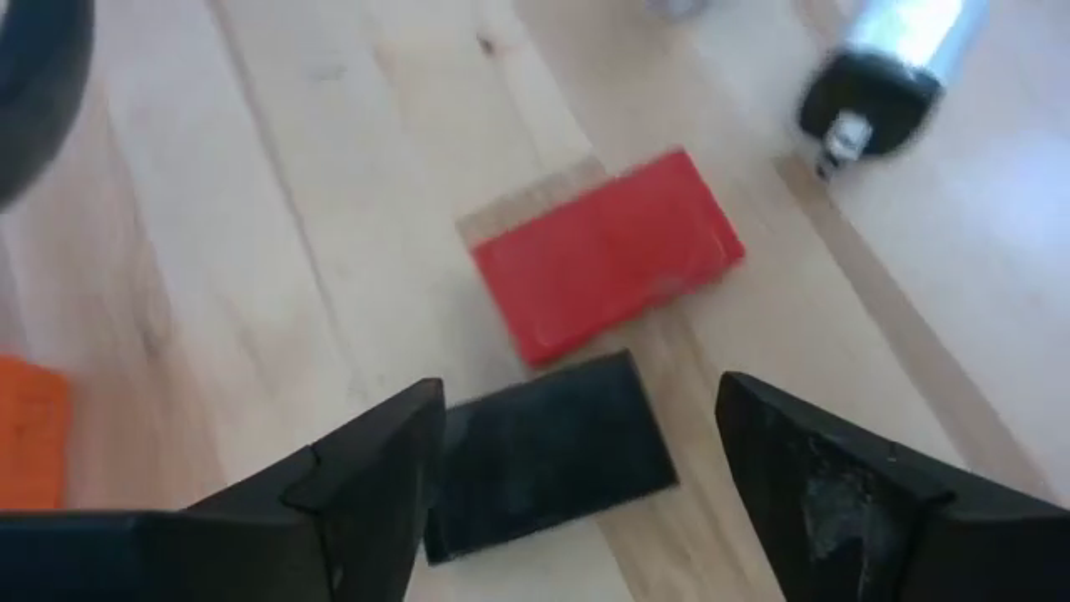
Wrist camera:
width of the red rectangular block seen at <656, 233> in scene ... 1.3 inches
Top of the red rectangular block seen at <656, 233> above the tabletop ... 0.7 inches
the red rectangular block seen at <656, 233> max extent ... 2.4 inches
